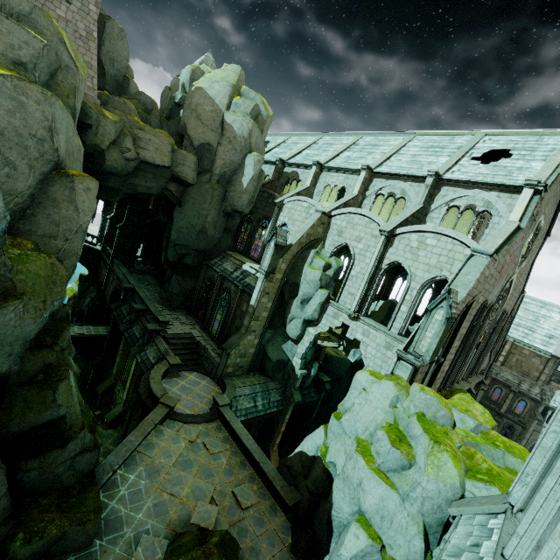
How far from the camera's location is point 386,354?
60.2ft

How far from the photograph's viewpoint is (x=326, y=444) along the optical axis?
1456 cm

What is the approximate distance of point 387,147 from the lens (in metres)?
27.5

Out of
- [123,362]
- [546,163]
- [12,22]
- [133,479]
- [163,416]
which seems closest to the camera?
[12,22]

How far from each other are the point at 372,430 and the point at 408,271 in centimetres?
1017

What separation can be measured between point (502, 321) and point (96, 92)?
38341 mm

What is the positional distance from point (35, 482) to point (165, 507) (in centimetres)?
512

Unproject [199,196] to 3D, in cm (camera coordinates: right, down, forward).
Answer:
(-724, -755, 2531)

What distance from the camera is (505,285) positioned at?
65.6 ft

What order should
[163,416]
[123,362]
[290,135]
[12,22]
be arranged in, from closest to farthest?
[12,22], [163,416], [123,362], [290,135]

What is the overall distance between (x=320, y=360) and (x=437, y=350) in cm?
2038

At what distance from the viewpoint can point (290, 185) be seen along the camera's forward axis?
31984 mm

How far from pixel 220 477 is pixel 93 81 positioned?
86.7 ft

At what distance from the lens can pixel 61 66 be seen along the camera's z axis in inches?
466

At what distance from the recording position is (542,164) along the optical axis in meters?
18.4

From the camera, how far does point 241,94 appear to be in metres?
26.5

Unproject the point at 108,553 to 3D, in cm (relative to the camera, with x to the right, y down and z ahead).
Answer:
(-612, 978, 1002)

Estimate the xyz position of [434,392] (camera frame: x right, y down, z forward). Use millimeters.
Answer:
(6791, 4944, 12312)

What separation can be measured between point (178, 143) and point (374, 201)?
20743mm

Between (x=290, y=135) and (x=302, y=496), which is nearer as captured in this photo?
(x=302, y=496)

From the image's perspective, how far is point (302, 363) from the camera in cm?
2350

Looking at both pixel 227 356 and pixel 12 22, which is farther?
pixel 227 356

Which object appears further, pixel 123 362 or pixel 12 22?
pixel 123 362
